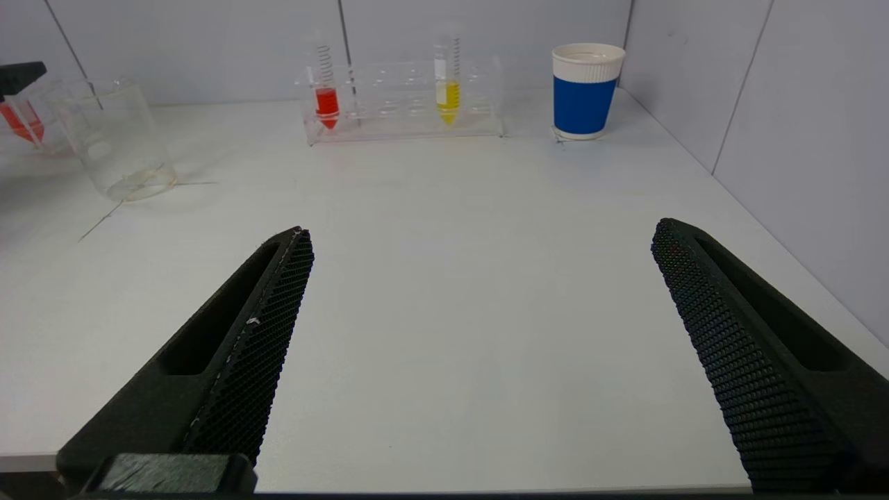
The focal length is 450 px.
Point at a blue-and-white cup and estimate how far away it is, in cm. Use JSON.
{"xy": [587, 63], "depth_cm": 46.3}
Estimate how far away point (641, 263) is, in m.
0.34
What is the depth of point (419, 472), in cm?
22.0
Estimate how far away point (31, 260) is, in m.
0.38
